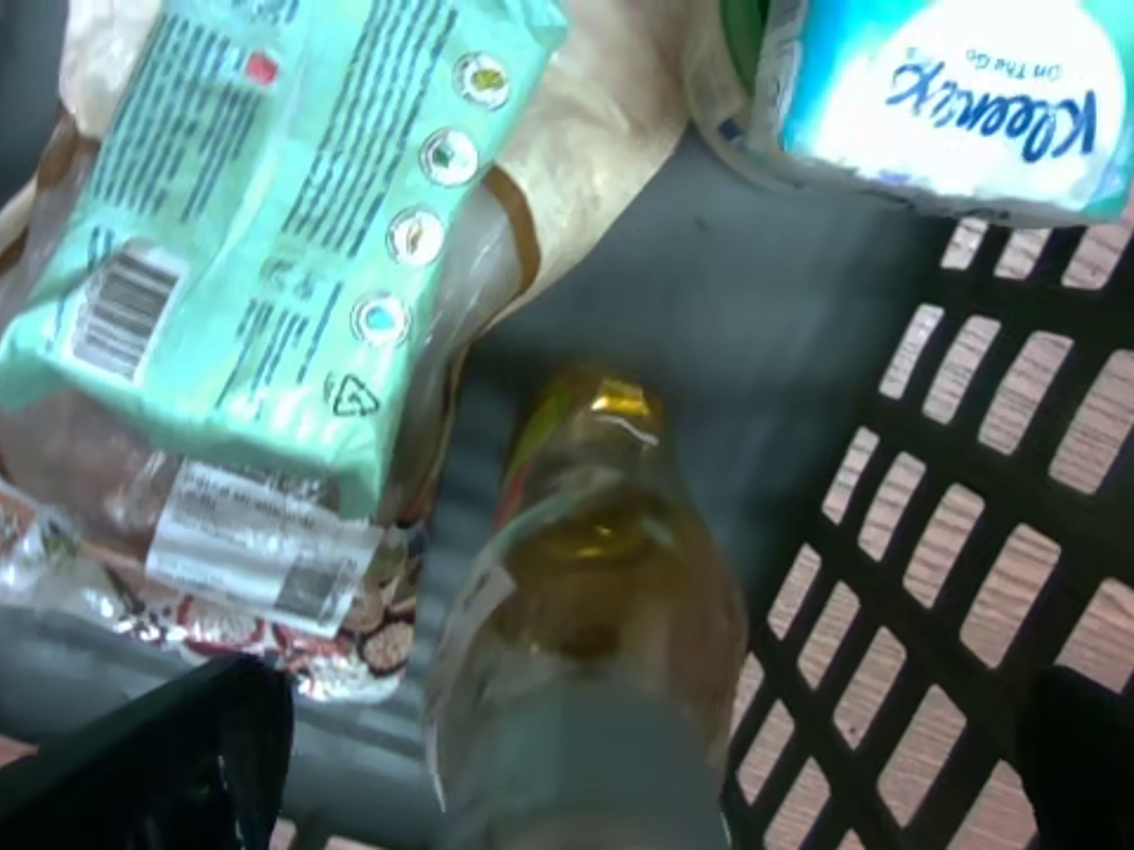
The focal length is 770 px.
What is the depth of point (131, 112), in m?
0.155
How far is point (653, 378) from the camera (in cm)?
22.2
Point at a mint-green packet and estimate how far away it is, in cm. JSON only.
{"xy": [289, 190], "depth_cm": 16.0}
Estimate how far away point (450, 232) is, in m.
0.168
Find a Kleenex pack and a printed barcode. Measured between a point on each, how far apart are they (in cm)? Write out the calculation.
Kleenex pack: at (962, 83), depth ≈ 10.2 cm
Printed barcode: at (124, 308), depth ≈ 15.4 cm
Offset in the image plane ≈ 15.0 cm
Depth offset = 15.4 - 10.2 = 5.2 cm
Total distance = √(offset in the image plane² + depth offset²) = √(15.0² + 5.2²) = 15.9 cm
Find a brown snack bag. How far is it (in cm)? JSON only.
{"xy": [242, 567], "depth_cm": 19.3}
